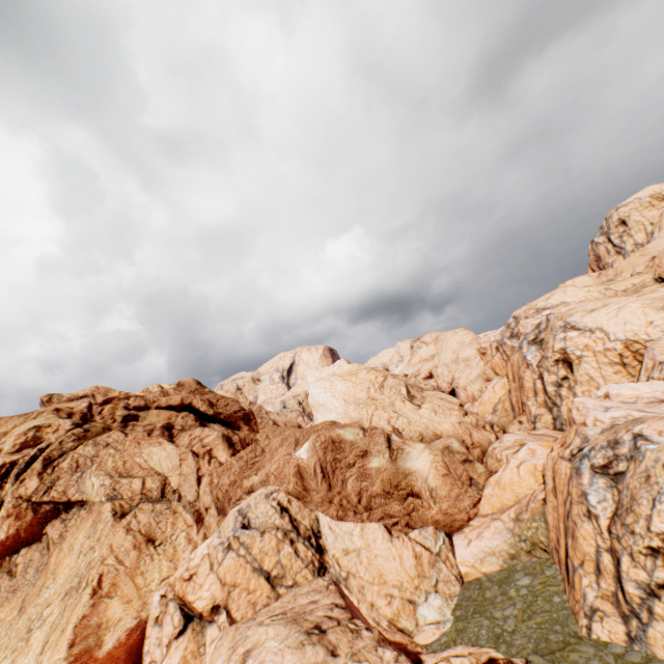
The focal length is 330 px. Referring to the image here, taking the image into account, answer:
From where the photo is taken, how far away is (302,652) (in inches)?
246

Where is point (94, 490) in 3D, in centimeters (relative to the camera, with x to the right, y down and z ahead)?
(-2117, 1413, 2964)

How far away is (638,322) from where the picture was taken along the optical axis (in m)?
31.0

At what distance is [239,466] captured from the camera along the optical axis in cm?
3400

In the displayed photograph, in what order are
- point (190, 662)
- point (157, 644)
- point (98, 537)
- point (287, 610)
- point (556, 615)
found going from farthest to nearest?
point (98, 537) > point (157, 644) > point (190, 662) > point (556, 615) > point (287, 610)

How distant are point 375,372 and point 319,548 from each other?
67.0ft

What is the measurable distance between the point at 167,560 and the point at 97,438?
46.4ft

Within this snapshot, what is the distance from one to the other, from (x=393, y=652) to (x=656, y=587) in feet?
46.7

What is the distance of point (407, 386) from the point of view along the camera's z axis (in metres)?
40.2

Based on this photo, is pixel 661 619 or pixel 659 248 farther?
pixel 659 248

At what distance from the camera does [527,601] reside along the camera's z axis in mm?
19250

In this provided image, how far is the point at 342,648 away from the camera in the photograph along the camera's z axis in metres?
6.48

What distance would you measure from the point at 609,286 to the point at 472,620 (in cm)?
4777

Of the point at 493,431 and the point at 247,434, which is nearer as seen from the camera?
the point at 493,431

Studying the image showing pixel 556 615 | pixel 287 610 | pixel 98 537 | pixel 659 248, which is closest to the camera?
pixel 287 610

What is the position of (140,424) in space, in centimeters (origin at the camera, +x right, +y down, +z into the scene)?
(-2231, 1082, 3869)

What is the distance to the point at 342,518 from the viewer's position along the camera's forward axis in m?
27.3

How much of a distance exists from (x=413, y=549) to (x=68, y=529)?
2838cm

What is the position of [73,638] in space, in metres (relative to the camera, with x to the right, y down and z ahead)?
(-17.03, 20.17, 21.84)

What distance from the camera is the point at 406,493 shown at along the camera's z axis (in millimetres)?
27984

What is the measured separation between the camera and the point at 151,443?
113 feet

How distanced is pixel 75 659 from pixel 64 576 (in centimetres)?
588

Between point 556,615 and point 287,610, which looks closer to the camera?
point 287,610
